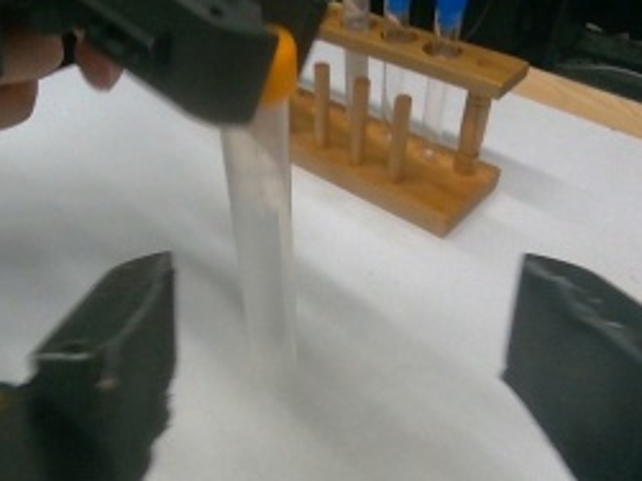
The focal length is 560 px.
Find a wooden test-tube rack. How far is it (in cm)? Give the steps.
Position in the image: (425, 180)
Edges: (376, 202), (427, 33)
Size in the image = √((427 - 376)² + (202 - 33)²) = 177 px
Real size ≈ 10.3 cm
Depth = focal length × real size / size in the image = 560 × 10.3 / 177 = 32.6 cm
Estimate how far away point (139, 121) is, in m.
0.434
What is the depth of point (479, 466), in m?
0.230
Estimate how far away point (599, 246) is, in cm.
32.3
